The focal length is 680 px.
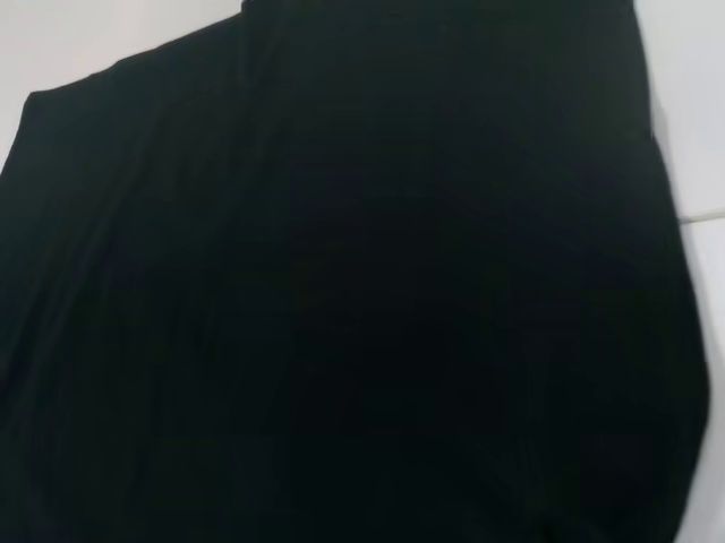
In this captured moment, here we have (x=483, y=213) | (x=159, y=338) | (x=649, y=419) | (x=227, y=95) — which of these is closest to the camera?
(x=649, y=419)

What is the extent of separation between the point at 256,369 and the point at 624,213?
0.648 ft

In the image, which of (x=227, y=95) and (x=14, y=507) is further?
(x=227, y=95)

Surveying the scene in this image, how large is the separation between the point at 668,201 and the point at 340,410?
0.17 metres

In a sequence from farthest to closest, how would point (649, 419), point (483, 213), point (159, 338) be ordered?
point (159, 338) → point (483, 213) → point (649, 419)

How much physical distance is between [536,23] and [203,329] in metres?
0.26

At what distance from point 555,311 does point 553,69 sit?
15.0 cm

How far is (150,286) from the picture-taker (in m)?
0.44

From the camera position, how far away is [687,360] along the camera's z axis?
26.6cm

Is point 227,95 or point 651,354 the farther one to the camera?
point 227,95

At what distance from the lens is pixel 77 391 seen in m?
0.42

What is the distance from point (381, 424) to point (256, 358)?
0.292ft

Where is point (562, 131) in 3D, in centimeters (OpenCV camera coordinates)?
(9.8, -7.2, 35.1)

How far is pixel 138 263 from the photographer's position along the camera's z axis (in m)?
0.46

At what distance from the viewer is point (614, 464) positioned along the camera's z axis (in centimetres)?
25.9

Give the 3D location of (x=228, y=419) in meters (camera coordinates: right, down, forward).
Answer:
(-0.072, 0.075, 0.352)

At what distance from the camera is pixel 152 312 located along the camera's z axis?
425mm

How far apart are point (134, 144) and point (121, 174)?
2.9 centimetres

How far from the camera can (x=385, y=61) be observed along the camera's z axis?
1.463 feet

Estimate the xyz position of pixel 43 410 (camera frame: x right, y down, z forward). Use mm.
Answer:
(-198, 83, 422)

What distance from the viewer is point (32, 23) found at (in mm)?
764

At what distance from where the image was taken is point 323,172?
1.374 feet
